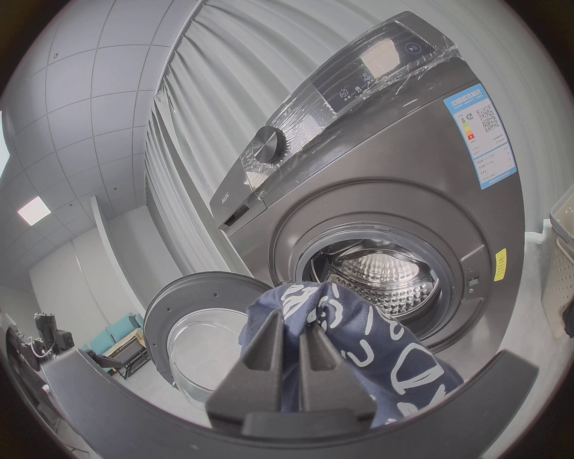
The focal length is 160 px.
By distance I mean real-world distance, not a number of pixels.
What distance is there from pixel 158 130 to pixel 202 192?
3.595 ft

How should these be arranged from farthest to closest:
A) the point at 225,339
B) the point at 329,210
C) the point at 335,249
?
the point at 335,249 → the point at 225,339 → the point at 329,210

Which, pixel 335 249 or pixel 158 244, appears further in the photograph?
pixel 158 244

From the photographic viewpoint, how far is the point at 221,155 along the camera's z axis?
1.016 metres

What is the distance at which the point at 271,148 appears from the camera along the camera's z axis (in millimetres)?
218

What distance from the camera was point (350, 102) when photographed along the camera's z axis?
142 millimetres

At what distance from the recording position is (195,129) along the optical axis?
1055mm

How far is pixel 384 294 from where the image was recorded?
0.478 meters

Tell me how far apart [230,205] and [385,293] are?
0.579 metres

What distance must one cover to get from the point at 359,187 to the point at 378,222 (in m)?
0.058

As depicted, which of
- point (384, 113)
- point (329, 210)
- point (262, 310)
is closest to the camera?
point (262, 310)

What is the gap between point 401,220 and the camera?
18.6 cm

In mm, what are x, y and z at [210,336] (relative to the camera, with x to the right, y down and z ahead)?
(-187, 260, 306)

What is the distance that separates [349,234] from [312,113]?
0.183m

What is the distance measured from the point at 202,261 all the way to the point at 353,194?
1.815 metres

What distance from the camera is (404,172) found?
0.153 metres

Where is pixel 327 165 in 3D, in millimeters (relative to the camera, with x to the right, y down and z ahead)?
(55, -88, 201)

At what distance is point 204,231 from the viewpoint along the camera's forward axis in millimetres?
1280

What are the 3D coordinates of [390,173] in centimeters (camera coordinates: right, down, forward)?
(12.6, -6.9, 16.3)

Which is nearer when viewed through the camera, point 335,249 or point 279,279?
point 279,279

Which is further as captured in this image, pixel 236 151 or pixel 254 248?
pixel 236 151

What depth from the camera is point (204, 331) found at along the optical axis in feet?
0.997

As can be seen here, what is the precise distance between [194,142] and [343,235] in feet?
4.826
